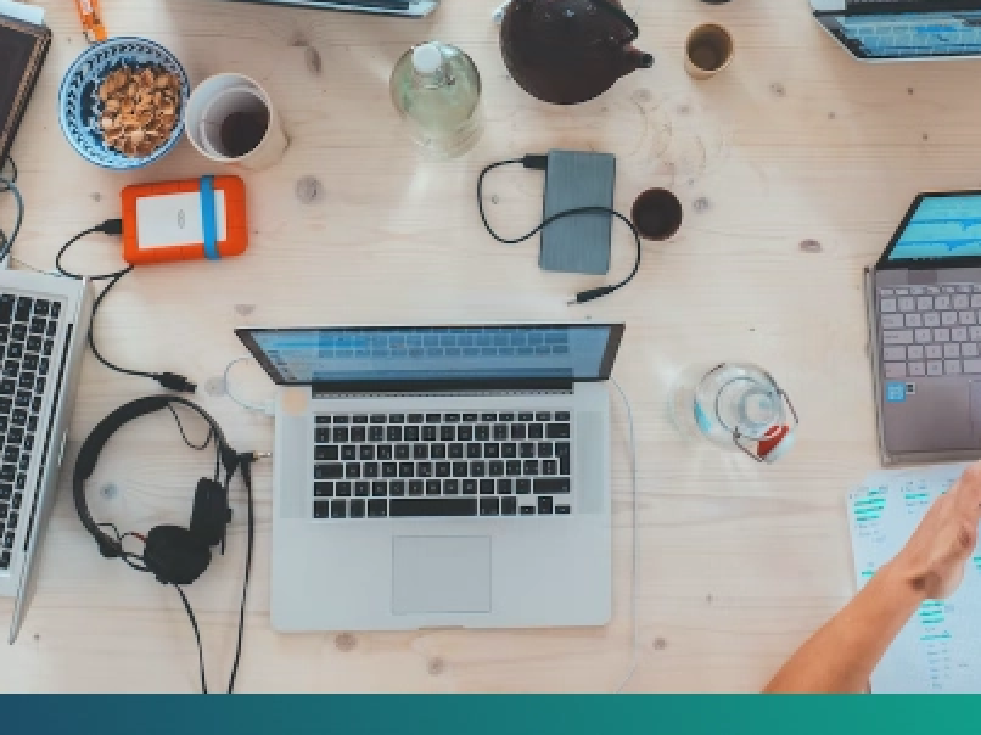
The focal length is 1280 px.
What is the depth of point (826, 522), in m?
1.36
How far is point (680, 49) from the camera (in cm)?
142.6
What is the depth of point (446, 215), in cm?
140.0
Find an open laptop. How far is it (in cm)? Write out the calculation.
Pixel: (439, 475)
Edge pixels: (278, 480), (604, 470)
Size in pixels = sqrt((604 - 278)**2 + (480 - 470)**2) = 326 px
Actual size ~ 34.2 cm
Depth = focal length * actual size / size in pixels = 1280 * 34.2 / 326 = 134.3 cm
